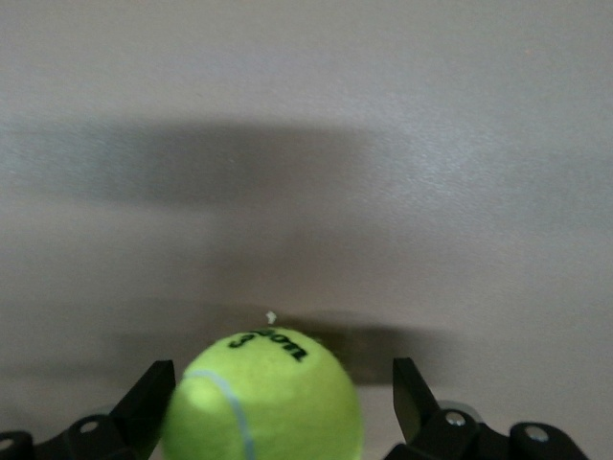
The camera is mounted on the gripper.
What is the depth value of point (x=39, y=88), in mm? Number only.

144

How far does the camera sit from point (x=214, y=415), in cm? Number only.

10.8

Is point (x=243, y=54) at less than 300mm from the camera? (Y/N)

Y

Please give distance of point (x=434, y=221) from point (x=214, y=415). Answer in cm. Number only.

10.6

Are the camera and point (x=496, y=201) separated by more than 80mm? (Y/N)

Y

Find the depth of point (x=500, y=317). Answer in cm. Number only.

15.6

